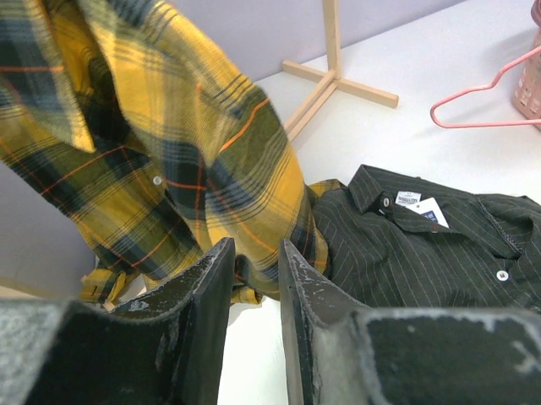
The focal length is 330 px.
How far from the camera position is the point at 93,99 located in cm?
25.2

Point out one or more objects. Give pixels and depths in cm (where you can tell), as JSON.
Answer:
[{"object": "yellow-and-black plaid shirt", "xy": [153, 126], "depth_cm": 19.4}, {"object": "dark pinstriped shirt", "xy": [423, 245], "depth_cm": 39.7}, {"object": "pink hanger", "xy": [490, 124]}]

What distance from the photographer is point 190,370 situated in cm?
7.5

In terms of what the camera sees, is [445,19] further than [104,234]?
Yes

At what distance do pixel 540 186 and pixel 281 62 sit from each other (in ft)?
1.778

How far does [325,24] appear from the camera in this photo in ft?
1.884

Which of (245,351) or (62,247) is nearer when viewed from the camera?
(245,351)

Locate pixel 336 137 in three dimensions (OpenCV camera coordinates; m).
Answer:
(0.126, -0.126, 0.622)

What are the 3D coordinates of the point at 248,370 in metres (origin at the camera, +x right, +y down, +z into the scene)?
(-0.029, 0.231, 0.456)

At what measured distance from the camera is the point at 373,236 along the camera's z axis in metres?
0.407

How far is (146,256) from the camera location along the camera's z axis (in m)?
0.415

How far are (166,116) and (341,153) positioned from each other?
0.460m

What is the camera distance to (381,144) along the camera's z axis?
59.2cm

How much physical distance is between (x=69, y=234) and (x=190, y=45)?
58.9 cm

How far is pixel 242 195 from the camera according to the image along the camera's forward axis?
195 millimetres

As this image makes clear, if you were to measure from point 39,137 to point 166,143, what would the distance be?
9.02 inches

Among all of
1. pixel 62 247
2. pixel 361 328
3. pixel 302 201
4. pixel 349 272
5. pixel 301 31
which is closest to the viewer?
pixel 361 328

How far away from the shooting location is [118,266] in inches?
20.62
